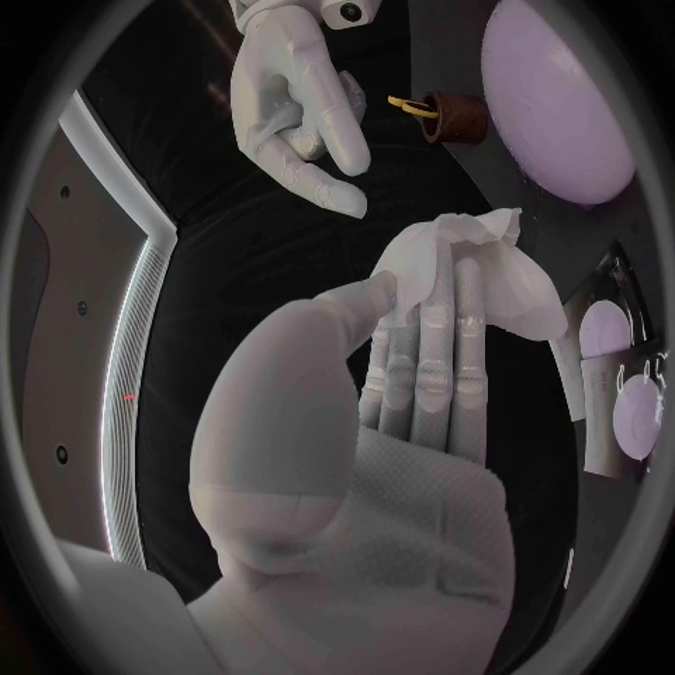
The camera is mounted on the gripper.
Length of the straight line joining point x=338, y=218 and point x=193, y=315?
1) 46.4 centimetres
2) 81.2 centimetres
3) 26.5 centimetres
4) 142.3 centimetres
2)

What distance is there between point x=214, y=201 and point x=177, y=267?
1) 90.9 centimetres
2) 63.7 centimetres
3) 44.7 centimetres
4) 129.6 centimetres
3)

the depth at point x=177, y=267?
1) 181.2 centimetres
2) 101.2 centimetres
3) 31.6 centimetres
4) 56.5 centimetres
2)

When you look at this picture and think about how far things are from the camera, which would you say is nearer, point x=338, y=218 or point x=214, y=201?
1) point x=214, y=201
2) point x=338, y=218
2)

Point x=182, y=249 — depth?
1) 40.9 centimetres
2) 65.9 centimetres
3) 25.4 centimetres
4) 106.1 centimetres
4)

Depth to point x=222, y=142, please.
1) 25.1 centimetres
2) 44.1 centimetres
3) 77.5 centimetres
3)

